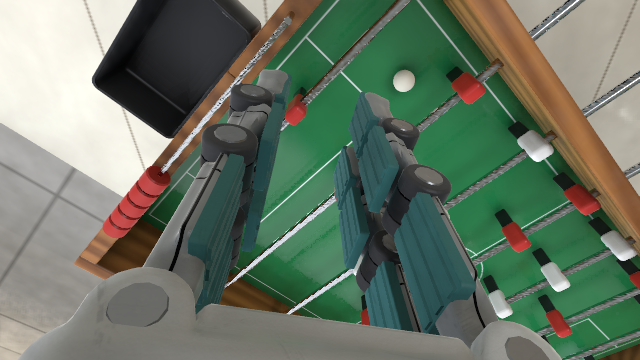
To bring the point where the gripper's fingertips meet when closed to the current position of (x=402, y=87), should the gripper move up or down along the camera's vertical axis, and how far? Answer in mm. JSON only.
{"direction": "up", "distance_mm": 129}

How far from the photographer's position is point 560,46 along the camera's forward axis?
124.0 centimetres

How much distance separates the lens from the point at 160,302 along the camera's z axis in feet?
0.162

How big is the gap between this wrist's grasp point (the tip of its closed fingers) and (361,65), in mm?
437

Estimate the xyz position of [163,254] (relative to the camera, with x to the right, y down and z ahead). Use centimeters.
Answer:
(-2.9, 1.4, 6.3)

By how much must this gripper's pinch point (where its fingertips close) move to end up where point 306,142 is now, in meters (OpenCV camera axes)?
(-0.022, -0.055, 0.475)

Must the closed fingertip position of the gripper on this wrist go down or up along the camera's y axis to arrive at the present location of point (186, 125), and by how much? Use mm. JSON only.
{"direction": "up", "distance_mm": 59}

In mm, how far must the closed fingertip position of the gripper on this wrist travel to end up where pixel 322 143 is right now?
478

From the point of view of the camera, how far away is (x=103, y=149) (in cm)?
151.6

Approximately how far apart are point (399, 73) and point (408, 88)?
0.027 m

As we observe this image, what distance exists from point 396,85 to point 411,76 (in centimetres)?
2.5

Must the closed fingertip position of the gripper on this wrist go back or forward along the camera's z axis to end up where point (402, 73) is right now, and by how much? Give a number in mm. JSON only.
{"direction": "forward", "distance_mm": 379}

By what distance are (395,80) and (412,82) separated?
26mm

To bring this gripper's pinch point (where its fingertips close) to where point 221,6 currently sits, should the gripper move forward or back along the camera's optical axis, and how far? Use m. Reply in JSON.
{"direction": "forward", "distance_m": 0.339}

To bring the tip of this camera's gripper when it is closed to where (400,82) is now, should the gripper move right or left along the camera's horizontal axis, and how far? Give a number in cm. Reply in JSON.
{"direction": "right", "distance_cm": 12.5}

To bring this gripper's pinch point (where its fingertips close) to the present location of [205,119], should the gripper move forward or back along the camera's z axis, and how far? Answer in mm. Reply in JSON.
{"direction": "forward", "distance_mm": 261}

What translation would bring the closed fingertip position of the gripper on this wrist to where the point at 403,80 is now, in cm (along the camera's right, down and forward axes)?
(12.9, -13.8, 37.7)

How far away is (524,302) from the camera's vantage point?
853 mm

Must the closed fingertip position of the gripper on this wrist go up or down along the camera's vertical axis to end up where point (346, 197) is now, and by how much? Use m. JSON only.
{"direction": "down", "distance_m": 0.020}

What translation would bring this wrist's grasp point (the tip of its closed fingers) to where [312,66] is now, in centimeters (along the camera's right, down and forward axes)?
(-0.9, -16.7, 40.0)
